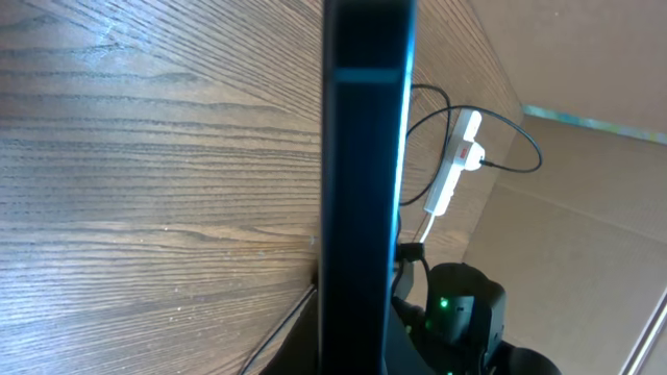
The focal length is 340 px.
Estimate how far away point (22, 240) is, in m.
0.206
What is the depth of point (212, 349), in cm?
36.4
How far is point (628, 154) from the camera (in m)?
0.827
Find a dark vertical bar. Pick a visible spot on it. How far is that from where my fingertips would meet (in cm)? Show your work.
Where the fingertips would meet: at (330, 308), depth ≈ 9.5 cm
Dark vertical bar: at (369, 25), depth ≈ 4.3 cm
Ahead = object depth − fingertip depth = 4.3 − 9.5 = -5.2 cm
Right of the fingertips ≈ 0.5 cm
Down from the fingertips ≈ -5.5 cm
Total distance = √(ahead² + right² + down²) = √((-5.2)² + 0.5² + (-5.5)²) = 7.6 cm
